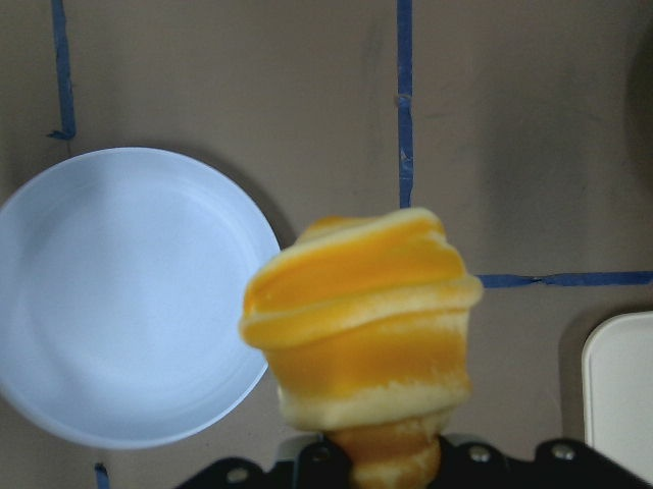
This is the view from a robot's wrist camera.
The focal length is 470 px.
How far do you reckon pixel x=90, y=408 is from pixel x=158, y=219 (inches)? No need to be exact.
6 in

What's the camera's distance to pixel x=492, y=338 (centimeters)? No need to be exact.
35 cm

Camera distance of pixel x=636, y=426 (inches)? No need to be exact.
14 in

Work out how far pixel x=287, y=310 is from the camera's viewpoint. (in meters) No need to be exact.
0.12 m

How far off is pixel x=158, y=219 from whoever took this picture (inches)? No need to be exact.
14 in

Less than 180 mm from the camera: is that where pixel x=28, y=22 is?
no

